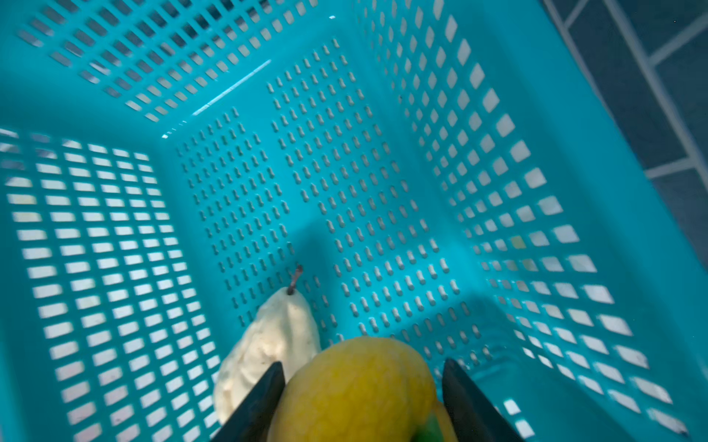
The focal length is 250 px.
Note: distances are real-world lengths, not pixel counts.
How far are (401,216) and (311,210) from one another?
2.80 inches

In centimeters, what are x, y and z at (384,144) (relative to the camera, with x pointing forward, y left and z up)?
(19.0, -1.9, 6.0)

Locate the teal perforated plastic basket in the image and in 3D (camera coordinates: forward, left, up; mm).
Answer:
(96, 230), at (165, 174, 0)

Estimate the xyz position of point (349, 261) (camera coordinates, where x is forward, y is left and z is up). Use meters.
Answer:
(0.191, 0.008, -0.023)

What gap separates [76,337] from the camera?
0.137 m

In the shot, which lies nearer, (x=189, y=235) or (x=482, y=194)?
(x=482, y=194)

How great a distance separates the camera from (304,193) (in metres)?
0.202

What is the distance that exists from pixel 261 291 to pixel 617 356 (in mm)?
208

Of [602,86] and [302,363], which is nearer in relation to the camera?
[302,363]

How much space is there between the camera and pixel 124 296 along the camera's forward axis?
0.533ft

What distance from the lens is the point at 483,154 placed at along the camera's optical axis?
0.112 metres

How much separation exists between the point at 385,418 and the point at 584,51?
0.277 meters

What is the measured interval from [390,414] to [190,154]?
24.8 centimetres

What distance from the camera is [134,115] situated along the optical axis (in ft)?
0.661

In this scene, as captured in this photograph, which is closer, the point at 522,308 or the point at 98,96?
the point at 522,308

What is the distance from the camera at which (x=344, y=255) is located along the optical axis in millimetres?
191

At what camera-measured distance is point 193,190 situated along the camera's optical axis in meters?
0.221

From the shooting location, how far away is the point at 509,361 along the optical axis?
16.4 cm
